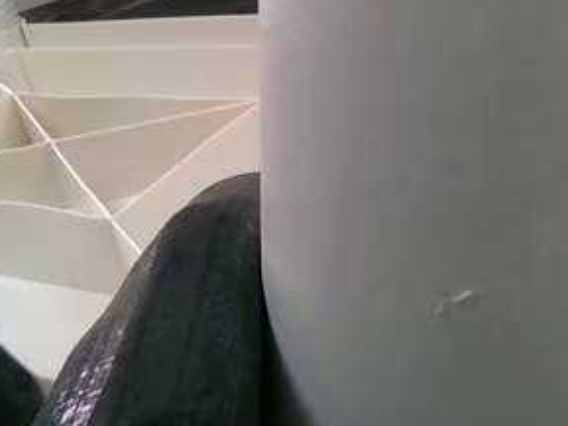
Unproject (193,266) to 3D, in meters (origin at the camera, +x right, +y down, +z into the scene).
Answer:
(-0.007, 0.004, 0.068)

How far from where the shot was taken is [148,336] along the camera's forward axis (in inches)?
2.47

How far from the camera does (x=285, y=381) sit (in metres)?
0.067

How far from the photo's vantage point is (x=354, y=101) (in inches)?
2.16

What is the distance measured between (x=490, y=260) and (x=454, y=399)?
11mm

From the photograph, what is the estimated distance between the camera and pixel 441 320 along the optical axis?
0.057 metres

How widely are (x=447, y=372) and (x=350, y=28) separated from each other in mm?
26

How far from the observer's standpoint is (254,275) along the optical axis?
0.224 feet

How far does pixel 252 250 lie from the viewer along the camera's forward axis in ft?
0.229

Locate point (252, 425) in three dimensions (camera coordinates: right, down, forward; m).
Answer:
(-0.002, 0.016, 0.065)

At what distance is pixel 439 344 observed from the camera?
5.8 cm

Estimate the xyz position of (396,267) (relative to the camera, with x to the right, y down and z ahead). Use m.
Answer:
(0.008, 0.004, 0.057)

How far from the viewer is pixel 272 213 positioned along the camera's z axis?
6.4cm

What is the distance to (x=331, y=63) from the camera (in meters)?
0.055
